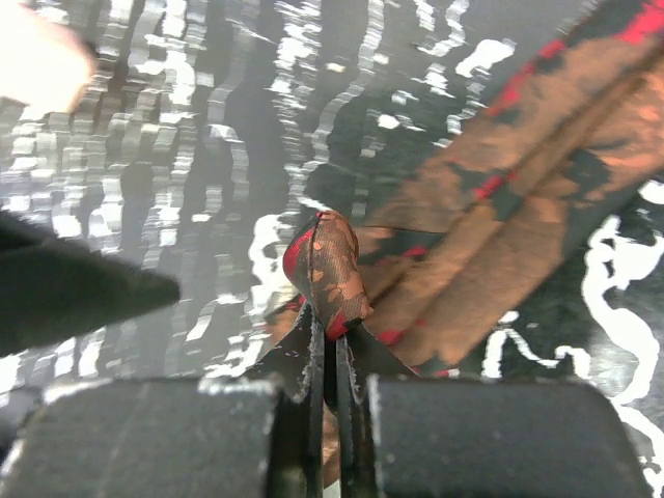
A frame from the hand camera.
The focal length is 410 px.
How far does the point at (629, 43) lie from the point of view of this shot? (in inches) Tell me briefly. The distance between the lens and the point at (629, 43) is 5.8 in.
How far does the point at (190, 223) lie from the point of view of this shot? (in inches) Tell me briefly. The distance between the lens and the point at (190, 223) is 10.8 in.
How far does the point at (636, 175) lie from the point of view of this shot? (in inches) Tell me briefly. The distance between the lens and the point at (636, 175) is 6.1 in.
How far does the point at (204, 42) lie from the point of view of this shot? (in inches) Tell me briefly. The distance between the lens and the point at (204, 42) is 11.2 in.
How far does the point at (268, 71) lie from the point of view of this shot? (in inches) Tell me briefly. The distance between the lens and the point at (268, 71) is 10.0 in.
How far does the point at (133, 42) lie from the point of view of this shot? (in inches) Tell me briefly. The distance between the lens and the point at (133, 42) is 12.8 in.
